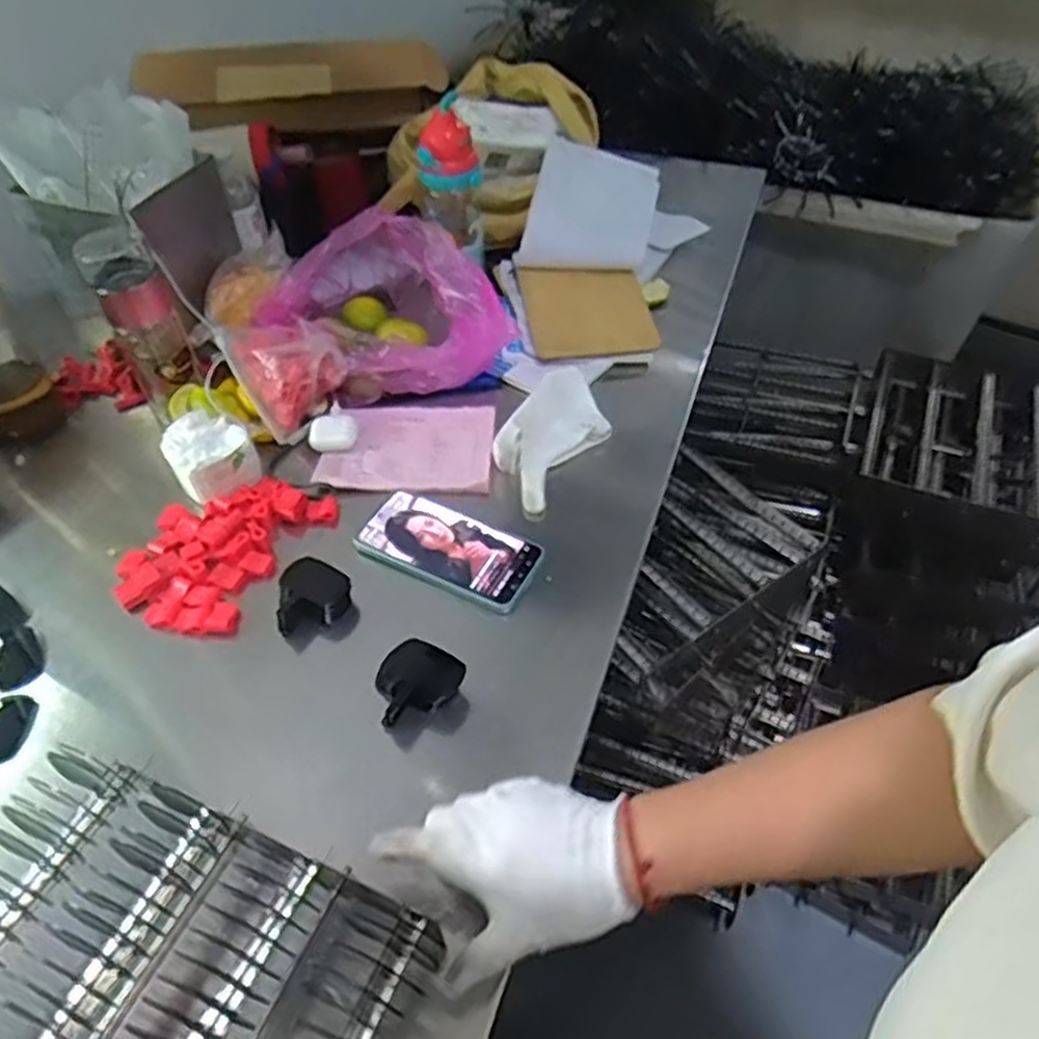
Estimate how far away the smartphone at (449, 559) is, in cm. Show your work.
Opposite edges: (371, 516), (530, 583)
Physical size parallel to the image plane: about 15.5 cm
Apparent size = sqrt((530 - 371)^2 + (583 - 516)^2) = 173 px
Focal length: about 800 px
Distance from the camera = focal length * physical size / apparent size = 800 * 15.5 / 173 = 71.7 cm
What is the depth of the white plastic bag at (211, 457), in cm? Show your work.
Opposite edges: (189, 412), (230, 494)
Physical size parallel to the image plane: about 8.9 cm
Apparent size = sqrt((230 - 189)^2 + (494 - 412)^2) = 92 px
Distance from the camera = focal length * physical size / apparent size = 800 * 8.9 / 92 = 77.4 cm
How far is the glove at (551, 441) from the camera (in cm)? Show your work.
Opposite edges: (584, 376), (500, 471)
Physical size parallel to the image plane: about 12.9 cm
Apparent size = sqrt((584 - 500)^2 + (471 - 376)^2) = 127 px
Distance from the camera = focal length * physical size / apparent size = 800 * 12.9 / 127 = 81.3 cm
